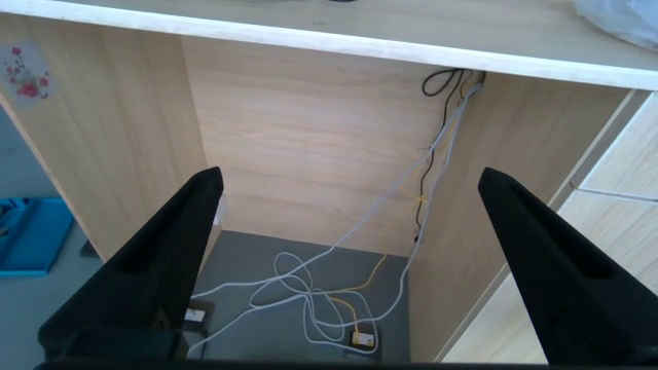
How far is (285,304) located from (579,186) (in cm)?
96.1

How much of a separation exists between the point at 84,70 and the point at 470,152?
789 mm

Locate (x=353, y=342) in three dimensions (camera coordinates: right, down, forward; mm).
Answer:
(79, 491, 1076)

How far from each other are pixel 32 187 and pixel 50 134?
1111 mm

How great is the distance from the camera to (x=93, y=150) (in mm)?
609

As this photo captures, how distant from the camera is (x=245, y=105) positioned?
0.95 m

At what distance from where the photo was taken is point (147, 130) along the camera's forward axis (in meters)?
0.76

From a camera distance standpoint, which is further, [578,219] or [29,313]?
[29,313]

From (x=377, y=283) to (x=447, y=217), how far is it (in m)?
0.44

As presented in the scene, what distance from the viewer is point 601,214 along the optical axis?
432 mm

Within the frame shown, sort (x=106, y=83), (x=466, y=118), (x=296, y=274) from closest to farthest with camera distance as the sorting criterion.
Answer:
(x=106, y=83) < (x=466, y=118) < (x=296, y=274)

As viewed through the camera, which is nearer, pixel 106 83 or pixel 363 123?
pixel 106 83

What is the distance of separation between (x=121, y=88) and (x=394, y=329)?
1.01 meters

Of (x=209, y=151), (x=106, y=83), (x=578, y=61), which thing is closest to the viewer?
(x=578, y=61)

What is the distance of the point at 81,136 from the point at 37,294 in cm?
90.9

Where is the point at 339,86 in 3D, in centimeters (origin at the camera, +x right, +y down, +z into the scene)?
(3.0, -27.2, 88.8)

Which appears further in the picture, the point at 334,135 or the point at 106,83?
the point at 334,135

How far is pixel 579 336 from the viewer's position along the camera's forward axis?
7.9cm

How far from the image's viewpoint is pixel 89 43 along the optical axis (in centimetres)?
56.6

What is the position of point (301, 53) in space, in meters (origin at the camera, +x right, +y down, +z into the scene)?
(-0.068, -0.342, 0.845)

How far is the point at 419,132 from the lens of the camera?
0.95 m

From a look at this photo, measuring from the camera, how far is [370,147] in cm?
100.2

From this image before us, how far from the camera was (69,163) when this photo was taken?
55.9cm
